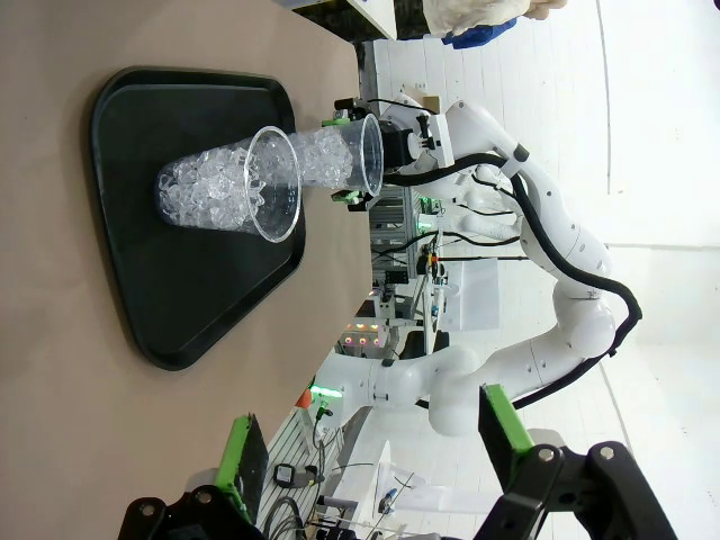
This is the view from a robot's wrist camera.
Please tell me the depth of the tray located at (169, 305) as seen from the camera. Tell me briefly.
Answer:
The tray located at (169, 305) has a depth from the camera of 13.4 in.
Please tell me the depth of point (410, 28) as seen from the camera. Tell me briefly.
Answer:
Point (410, 28) has a depth from the camera of 73.6 in.
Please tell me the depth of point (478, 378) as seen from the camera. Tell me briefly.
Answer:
Point (478, 378) has a depth from the camera of 31.7 in.
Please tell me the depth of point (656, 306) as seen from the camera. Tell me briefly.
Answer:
Point (656, 306) has a depth from the camera of 145.3 in.
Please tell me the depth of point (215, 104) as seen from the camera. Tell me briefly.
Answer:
Point (215, 104) has a depth from the camera of 14.8 in.
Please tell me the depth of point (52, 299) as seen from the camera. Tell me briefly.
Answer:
Point (52, 299) has a depth from the camera of 8.6 in.
